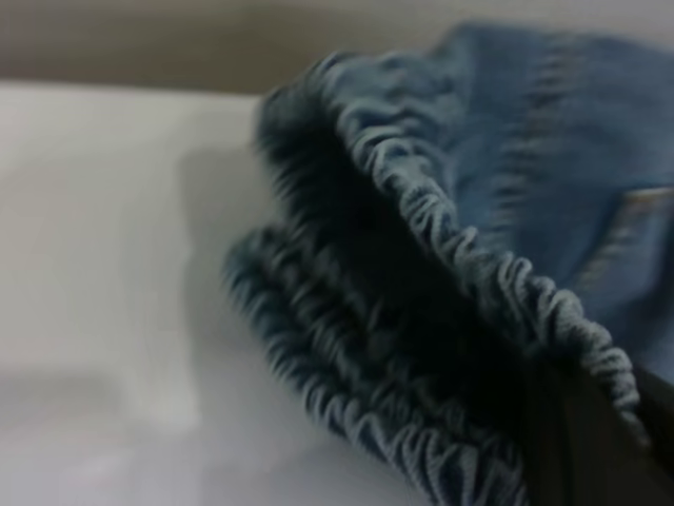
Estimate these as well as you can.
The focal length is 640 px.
| camera-to-surface at x=233, y=138 distance (centimeters) | 20.6 |
| camera-to-surface at x=590, y=470 distance (centimeters) | 8.7 |
| camera-to-surface at x=224, y=259 distance (centimeters) | 19.1 |
| camera-to-surface at x=559, y=19 distance (centimeters) | 34.8 |
| camera-to-surface at x=74, y=317 distance (centimeters) | 16.4 |
| camera-to-surface at x=329, y=453 distance (centimeters) | 19.0 |
| straight-line distance the surface at x=329, y=453 to the surface at x=233, y=138 (centimeters) | 10.2 |
